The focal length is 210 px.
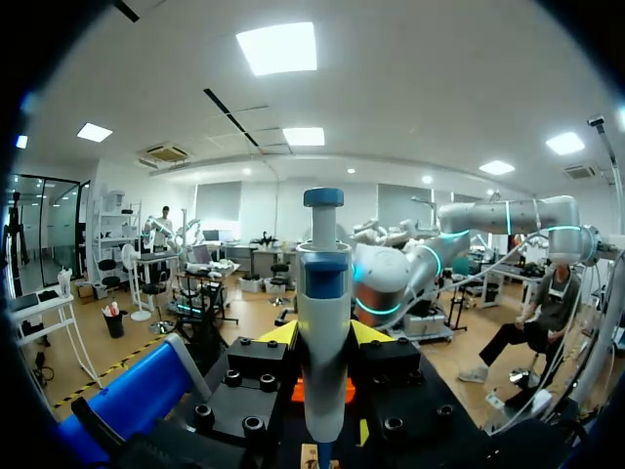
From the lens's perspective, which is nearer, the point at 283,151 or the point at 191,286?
the point at 191,286

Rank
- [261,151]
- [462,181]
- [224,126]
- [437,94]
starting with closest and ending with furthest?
[437,94] < [224,126] < [261,151] < [462,181]

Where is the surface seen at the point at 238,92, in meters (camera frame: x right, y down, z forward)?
(-0.884, -1.608, 1.621)

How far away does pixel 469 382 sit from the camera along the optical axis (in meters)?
1.11

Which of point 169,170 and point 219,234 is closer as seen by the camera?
point 169,170

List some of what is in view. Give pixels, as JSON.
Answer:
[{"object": "pipette", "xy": [323, 293]}]

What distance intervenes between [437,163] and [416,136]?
1.27m

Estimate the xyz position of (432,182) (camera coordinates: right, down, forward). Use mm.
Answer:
(2706, -1537, 4454)

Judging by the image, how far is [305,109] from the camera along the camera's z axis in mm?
2111

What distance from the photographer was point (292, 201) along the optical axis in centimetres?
532.4

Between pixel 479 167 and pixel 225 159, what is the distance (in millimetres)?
5152

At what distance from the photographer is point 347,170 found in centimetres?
436.5

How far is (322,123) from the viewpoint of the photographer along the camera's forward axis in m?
2.48

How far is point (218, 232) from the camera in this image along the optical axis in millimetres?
5317

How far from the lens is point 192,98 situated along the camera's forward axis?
1509 mm

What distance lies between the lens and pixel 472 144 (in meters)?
2.28

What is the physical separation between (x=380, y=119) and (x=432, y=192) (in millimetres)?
3831

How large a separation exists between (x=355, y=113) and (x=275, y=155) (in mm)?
1952
